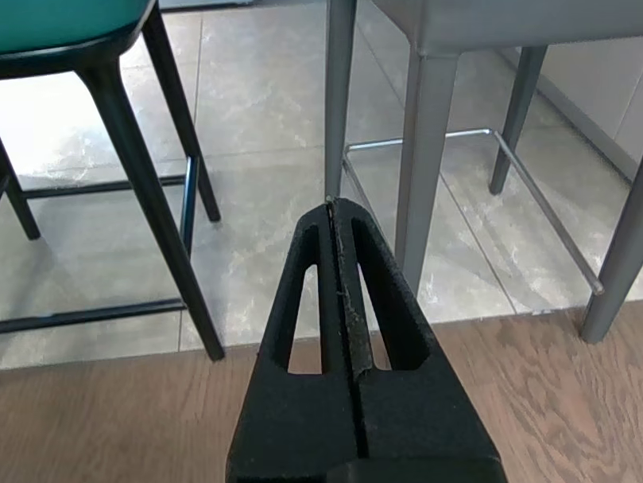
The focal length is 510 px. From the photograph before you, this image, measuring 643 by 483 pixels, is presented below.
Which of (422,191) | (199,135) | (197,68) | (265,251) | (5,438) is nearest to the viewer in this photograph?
(422,191)

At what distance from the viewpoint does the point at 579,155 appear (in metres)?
1.391

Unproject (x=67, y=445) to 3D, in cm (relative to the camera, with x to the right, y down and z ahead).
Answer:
(-41.0, 32.7, 80.0)

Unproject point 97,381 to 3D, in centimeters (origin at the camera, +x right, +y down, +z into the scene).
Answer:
(-39.8, 24.7, 88.4)

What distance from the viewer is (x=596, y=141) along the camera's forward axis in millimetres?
1377

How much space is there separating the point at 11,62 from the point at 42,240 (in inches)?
28.73

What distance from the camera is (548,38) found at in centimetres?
54.6

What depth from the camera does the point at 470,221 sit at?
1198 millimetres

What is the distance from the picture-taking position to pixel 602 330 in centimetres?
92.3

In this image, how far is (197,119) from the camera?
1542 mm

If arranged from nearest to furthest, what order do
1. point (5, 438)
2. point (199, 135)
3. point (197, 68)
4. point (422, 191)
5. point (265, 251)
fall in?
point (422, 191) → point (5, 438) → point (265, 251) → point (199, 135) → point (197, 68)

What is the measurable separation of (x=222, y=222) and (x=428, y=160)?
0.679m

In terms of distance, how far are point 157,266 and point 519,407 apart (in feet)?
2.450

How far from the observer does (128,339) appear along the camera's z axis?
949 mm

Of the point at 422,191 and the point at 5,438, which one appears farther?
the point at 5,438

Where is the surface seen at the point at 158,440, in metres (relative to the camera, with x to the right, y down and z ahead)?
(-0.263, 0.319, 0.810)

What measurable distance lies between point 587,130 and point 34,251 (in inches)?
56.02

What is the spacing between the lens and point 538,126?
150.3 centimetres

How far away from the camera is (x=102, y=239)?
45.05 inches

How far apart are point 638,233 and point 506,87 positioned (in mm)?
1029

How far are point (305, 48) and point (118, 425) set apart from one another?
1.524 metres

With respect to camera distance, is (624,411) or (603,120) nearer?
(624,411)

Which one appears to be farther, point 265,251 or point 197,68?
point 197,68
